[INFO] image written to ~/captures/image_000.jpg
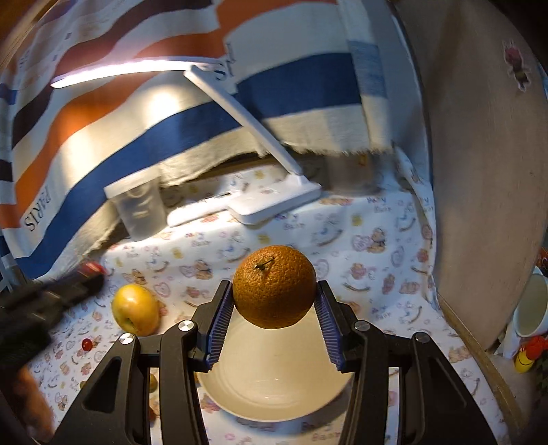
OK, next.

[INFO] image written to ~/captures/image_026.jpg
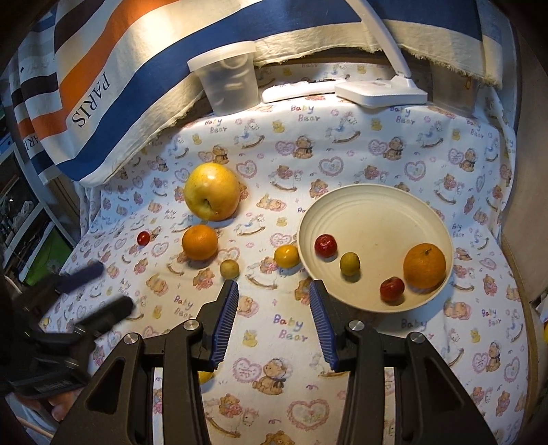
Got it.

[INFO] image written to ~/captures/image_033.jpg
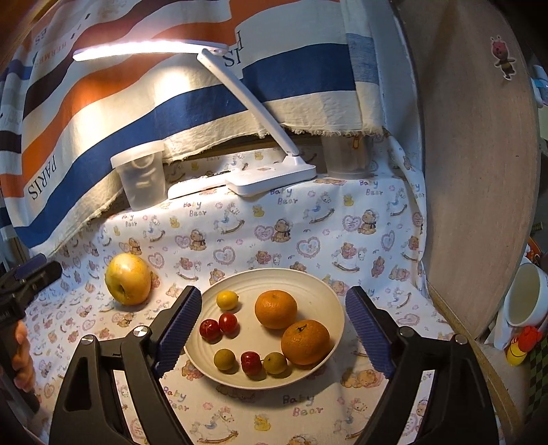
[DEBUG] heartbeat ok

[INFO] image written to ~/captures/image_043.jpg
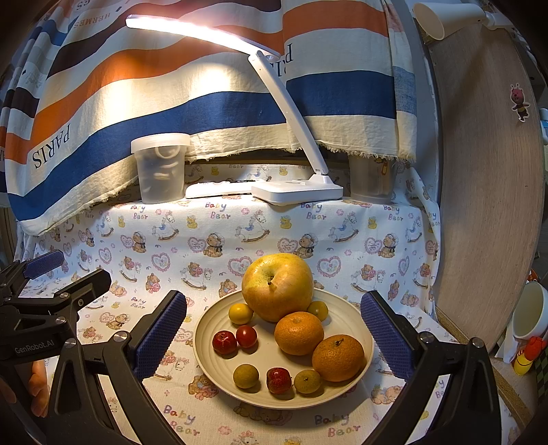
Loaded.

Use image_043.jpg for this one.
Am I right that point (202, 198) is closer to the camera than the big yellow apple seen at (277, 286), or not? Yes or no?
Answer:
No.
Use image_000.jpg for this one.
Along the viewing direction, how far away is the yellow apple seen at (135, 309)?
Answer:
Estimated at 0.259 m.
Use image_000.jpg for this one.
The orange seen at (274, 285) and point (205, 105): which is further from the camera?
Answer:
It's point (205, 105).
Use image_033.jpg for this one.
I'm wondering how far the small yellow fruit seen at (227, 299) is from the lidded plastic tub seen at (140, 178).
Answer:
0.239 m
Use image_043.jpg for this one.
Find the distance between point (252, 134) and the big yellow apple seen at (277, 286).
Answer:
It comes to 0.267 m.
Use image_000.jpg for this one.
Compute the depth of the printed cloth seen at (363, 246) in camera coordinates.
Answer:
I'd say 0.283 m.
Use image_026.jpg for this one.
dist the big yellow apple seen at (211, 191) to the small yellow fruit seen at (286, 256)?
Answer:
Around 0.139 m, point to point.
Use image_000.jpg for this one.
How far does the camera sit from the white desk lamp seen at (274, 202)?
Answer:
About 0.268 m from the camera.
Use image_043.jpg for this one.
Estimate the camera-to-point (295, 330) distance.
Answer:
Roughly 0.189 m.
